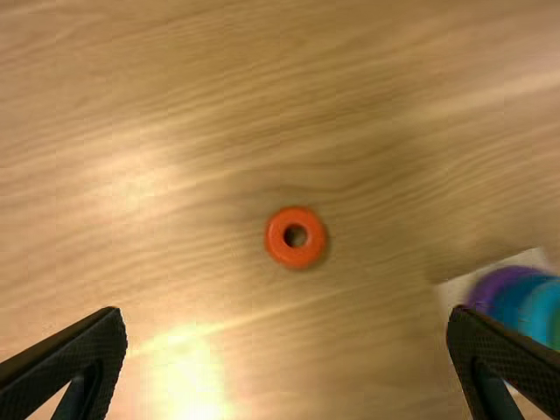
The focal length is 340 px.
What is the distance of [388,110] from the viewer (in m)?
0.275

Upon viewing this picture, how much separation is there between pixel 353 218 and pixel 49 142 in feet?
0.782

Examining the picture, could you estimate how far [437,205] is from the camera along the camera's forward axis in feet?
0.871

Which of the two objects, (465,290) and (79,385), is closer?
(79,385)

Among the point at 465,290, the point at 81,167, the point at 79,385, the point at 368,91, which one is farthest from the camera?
the point at 368,91

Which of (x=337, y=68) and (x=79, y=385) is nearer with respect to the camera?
(x=79, y=385)

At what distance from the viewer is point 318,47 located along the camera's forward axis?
0.917 ft

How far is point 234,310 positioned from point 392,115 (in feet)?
0.636

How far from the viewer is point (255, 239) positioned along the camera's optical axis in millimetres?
254

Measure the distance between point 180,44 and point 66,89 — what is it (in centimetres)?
9.5

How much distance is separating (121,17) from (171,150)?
0.395ft

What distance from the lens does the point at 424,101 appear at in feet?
0.910

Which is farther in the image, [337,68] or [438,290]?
[337,68]

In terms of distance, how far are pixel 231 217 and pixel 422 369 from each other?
178 mm

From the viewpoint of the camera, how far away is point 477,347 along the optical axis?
0.069 m

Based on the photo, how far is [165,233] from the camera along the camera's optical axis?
25.2cm

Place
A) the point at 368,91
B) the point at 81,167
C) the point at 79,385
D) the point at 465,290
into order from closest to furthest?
1. the point at 79,385
2. the point at 465,290
3. the point at 81,167
4. the point at 368,91

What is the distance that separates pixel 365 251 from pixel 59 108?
0.258 m

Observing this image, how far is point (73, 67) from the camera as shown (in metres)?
0.266

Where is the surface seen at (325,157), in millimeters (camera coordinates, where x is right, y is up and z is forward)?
(33, 39, 266)

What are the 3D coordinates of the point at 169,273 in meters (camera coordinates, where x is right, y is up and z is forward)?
(-0.082, -0.047, 0.248)

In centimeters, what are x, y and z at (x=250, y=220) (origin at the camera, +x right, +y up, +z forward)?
(-2.4, -0.9, 25.6)

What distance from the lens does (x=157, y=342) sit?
9.47 inches
